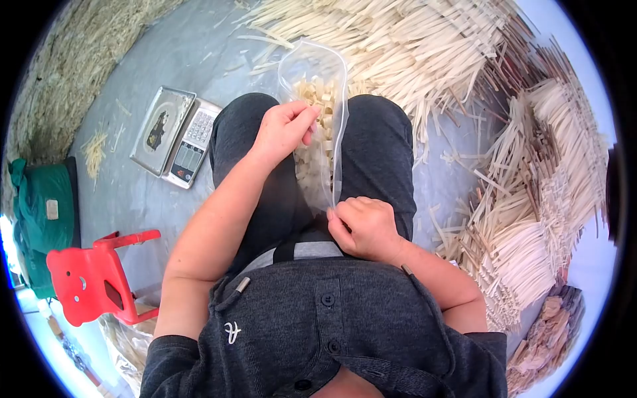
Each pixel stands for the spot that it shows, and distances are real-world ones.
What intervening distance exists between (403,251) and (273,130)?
254 millimetres

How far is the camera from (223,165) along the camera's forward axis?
12.80 inches

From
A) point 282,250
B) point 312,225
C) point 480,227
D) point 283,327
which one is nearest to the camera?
point 283,327

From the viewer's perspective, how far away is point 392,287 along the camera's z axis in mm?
176

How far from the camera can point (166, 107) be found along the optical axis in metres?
0.594

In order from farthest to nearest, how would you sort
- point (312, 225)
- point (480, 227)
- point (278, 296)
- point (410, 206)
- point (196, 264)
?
point (480, 227), point (312, 225), point (410, 206), point (196, 264), point (278, 296)

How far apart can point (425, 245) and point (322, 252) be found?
654mm

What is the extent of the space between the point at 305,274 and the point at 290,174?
21.8cm

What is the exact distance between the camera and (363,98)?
13.68 inches

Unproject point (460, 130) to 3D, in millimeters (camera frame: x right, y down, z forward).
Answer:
(701, -306, 737)

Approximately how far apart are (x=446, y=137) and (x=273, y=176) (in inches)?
31.26

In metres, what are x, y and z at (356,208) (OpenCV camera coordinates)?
(0.060, 0.017, 0.270)

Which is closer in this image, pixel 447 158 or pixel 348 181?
pixel 348 181

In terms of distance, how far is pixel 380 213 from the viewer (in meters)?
0.263

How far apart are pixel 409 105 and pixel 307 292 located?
0.798 m

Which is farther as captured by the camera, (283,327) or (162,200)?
(162,200)

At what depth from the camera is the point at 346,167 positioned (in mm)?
354

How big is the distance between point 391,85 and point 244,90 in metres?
0.589

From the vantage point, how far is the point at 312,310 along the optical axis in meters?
0.162

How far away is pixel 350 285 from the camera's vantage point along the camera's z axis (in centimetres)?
18.1

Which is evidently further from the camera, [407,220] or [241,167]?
[407,220]

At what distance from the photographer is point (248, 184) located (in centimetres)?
26.0

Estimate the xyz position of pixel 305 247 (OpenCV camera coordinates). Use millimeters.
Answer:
(-10, 79, 307)
